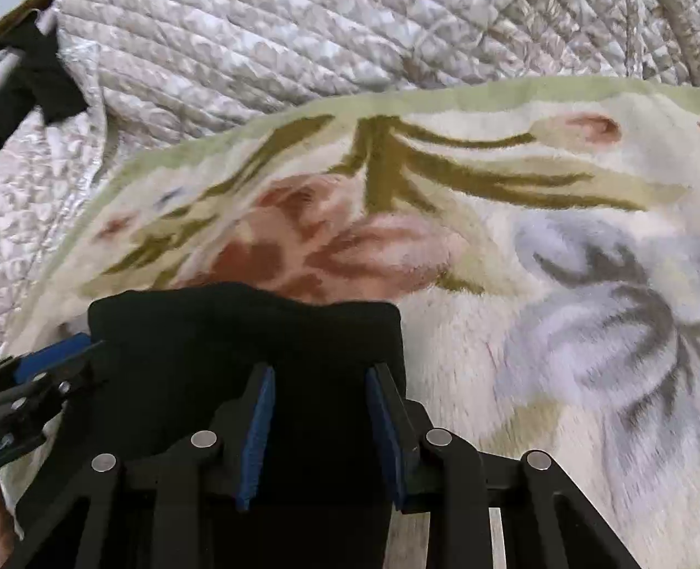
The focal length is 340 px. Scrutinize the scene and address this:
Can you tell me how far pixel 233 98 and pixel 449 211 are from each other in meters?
0.340

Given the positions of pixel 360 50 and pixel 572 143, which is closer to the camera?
pixel 572 143

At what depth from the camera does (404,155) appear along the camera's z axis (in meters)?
0.261

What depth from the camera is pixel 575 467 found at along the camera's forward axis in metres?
0.101

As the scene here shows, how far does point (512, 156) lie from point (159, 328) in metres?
0.264

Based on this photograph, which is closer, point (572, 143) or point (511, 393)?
point (511, 393)

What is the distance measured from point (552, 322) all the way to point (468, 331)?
44mm

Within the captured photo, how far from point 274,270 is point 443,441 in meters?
0.147

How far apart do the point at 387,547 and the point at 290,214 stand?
0.196 m

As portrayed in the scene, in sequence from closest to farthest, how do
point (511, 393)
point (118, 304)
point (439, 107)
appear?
1. point (511, 393)
2. point (118, 304)
3. point (439, 107)

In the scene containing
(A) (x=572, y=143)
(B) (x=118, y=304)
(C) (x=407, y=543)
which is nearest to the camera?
(C) (x=407, y=543)

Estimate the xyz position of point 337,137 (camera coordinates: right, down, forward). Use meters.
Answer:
(-0.009, -0.132, 0.287)

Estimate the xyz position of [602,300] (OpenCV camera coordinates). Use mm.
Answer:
(133, 8, 142)

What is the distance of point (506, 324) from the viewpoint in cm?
15.2

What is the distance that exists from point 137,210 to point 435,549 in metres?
0.406

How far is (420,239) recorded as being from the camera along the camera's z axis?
7.91 inches

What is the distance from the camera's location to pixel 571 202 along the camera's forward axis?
184 millimetres

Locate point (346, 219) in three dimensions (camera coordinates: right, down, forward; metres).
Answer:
(-0.002, -0.044, 0.228)

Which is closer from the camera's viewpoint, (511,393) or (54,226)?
(511,393)

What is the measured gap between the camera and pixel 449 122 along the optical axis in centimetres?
27.4

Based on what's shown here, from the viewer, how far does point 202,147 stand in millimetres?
385

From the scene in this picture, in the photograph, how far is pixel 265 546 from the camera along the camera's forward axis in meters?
0.102

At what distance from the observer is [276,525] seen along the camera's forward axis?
10.8cm
